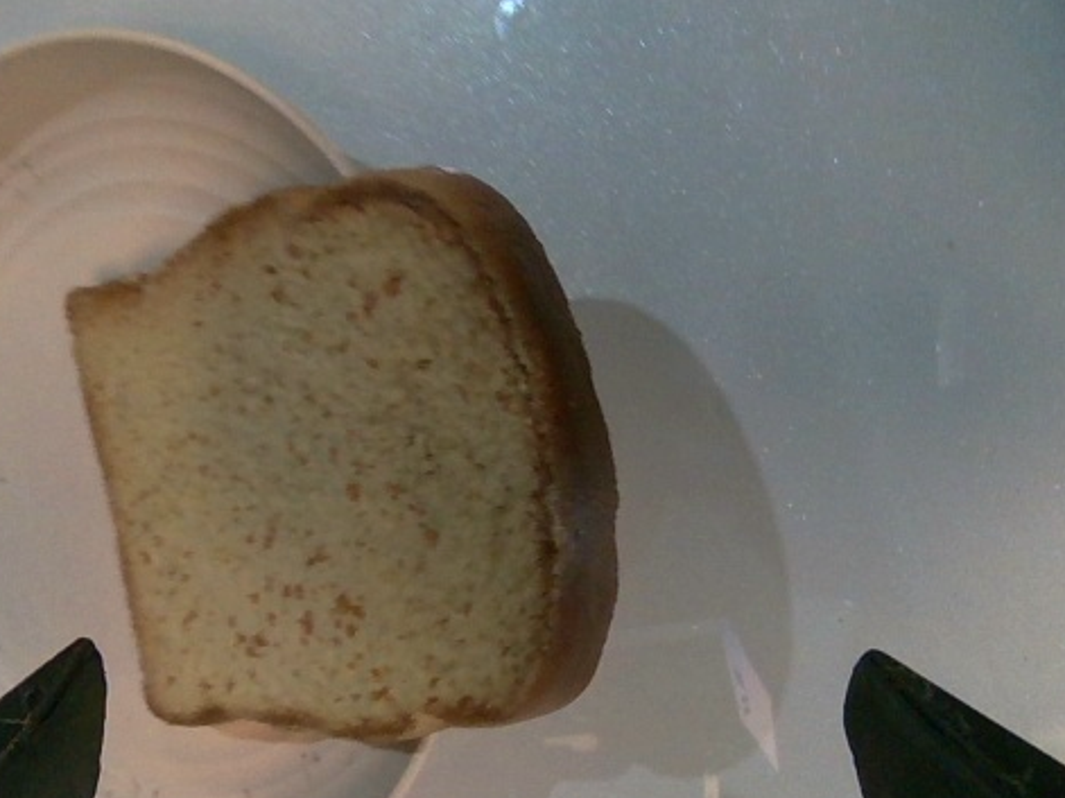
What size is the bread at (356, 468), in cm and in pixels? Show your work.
Actual size: about 10.3 cm
Edge pixels: (298, 189), (412, 736)
Apparent size = sqrt((412 - 298)^2 + (736 - 189)^2) = 559 px
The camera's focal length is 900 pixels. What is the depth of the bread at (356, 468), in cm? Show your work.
Distance from the camera = focal length * actual size / apparent size = 900 * 10.3 / 559 = 16.6 cm
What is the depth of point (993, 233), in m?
0.164
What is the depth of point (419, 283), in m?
0.149
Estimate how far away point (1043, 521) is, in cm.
16.6
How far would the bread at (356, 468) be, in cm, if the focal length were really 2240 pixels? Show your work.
Distance from the camera = focal length * actual size / apparent size = 2240 * 10.3 / 559 = 41.3 cm
